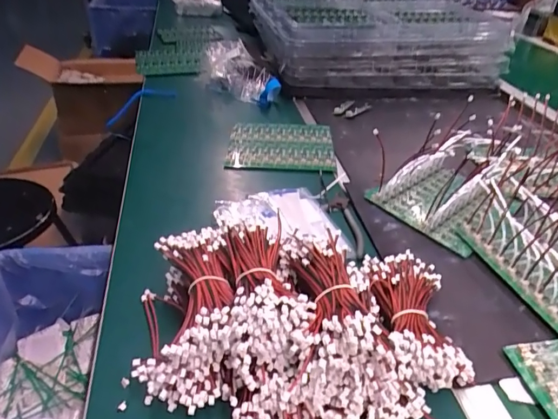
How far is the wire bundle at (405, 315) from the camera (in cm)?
46.9
